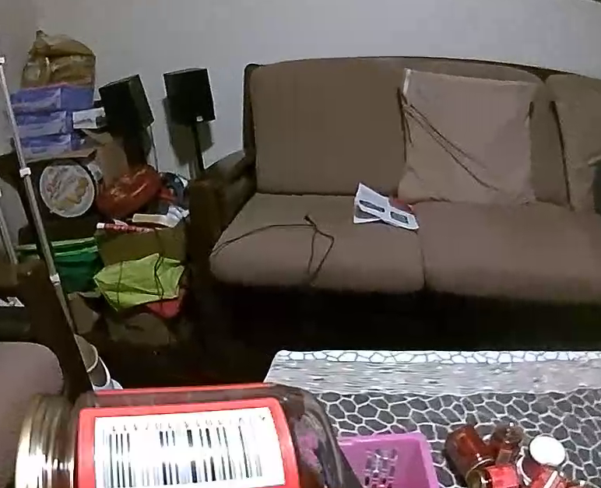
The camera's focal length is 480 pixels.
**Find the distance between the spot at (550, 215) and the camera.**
About 148.9 cm.

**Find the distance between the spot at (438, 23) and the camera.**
About 171.3 cm.

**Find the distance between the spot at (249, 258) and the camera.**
About 130.1 cm.

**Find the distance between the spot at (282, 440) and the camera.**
About 9.1 cm.

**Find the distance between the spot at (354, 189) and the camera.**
About 171.4 cm.

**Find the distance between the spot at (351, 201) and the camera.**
About 164.4 cm.

